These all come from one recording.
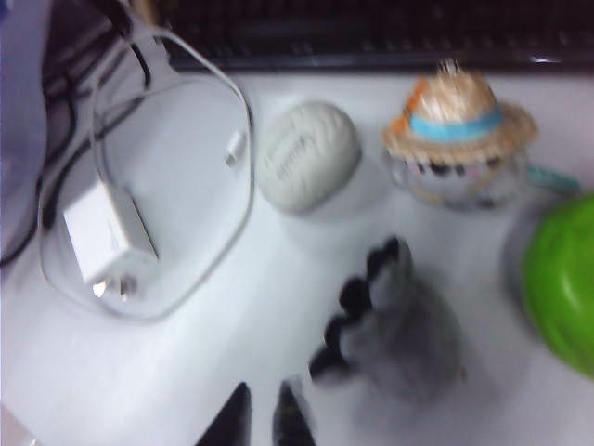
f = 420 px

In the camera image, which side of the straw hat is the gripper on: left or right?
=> left
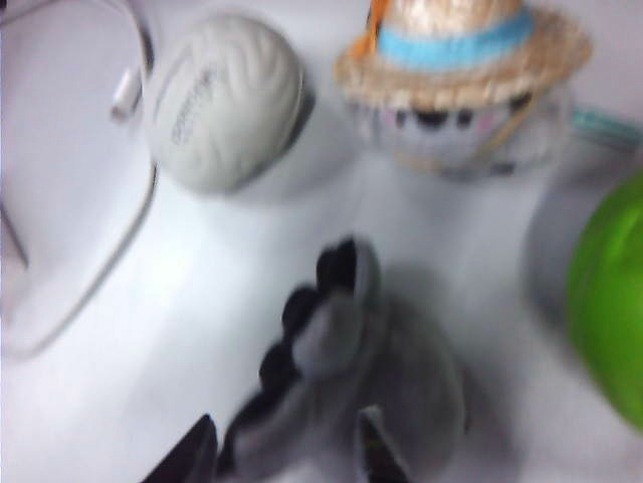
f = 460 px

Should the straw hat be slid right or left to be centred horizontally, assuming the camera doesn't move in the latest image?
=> left
